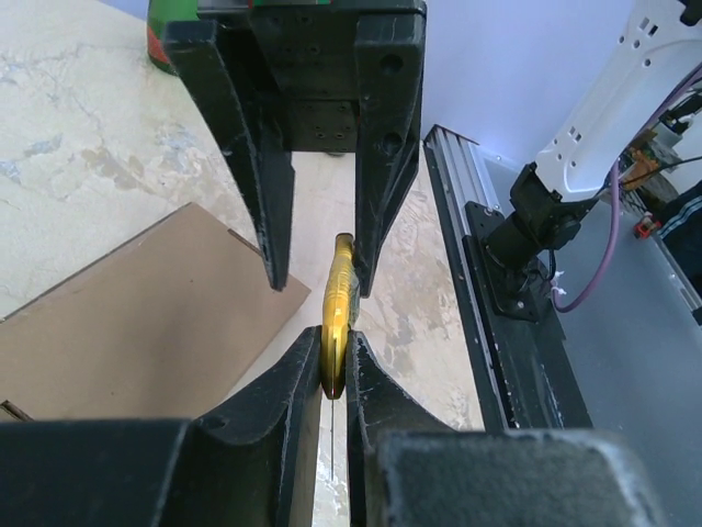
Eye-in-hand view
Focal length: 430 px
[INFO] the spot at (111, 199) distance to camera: 376 millimeters
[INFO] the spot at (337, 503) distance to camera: 310 millimeters
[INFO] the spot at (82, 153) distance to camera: 391 millimeters
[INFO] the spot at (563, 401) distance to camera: 478 millimeters
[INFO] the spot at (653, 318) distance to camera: 700 millimeters
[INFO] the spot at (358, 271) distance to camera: 199 millimeters
